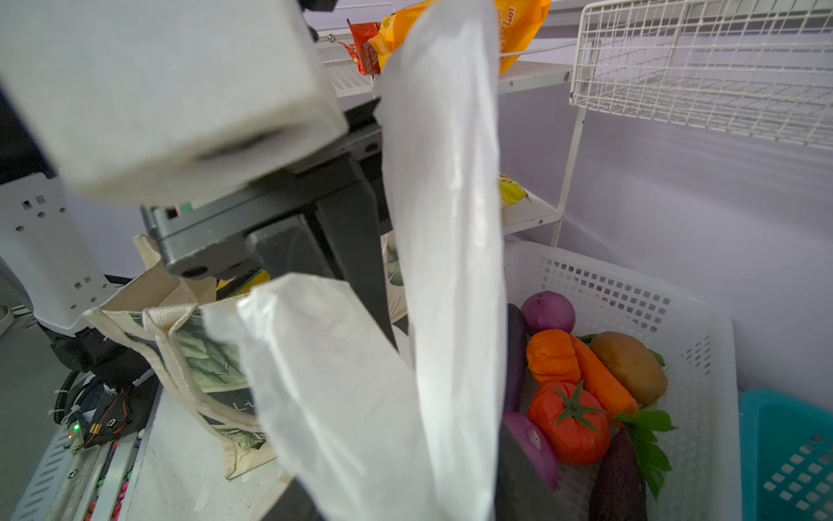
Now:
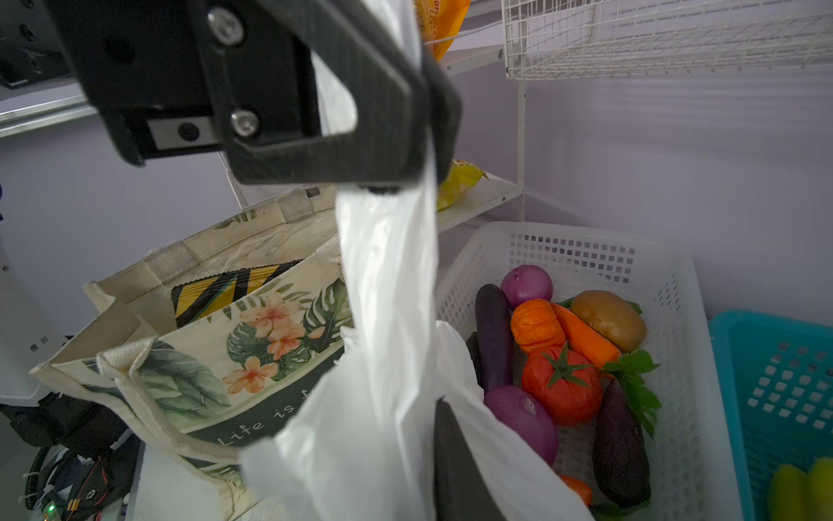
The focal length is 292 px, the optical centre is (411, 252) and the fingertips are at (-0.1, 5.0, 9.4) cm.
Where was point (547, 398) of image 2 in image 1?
[553, 434]
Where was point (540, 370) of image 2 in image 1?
[551, 405]
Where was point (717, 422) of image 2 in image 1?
[731, 501]
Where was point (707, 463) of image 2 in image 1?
out of view
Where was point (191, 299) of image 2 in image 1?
[233, 275]
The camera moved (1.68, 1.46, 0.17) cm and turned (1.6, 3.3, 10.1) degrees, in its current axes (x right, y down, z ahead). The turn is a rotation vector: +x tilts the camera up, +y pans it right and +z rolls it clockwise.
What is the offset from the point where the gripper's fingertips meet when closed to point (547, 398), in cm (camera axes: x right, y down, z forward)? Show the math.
In image 1: (553, 434)
Lens distortion: small, but non-square pixels can throw off triangulation
Depth: about 29.3 cm
Right of the camera: about 13.7 cm
Down from the camera: about 13.8 cm
Offset = (right, down, depth) - fingertips = (13.7, 13.8, 29.3) - (-0.1, 5.0, 9.4) = (13.8, 8.8, 19.9) cm
If I closed now, would that point be between the fingertips? no
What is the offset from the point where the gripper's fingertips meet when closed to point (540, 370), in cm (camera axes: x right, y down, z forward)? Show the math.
In image 1: (551, 405)
Lens distortion: small, but non-square pixels can throw off triangulation
Depth: about 30.9 cm
Right of the camera: about 13.7 cm
Down from the camera: about 11.7 cm
Offset = (right, down, depth) - fingertips = (13.7, 11.7, 30.9) - (-0.1, 5.0, 9.4) = (13.8, 6.7, 21.5) cm
If I closed now, would that point be between the fingertips? no
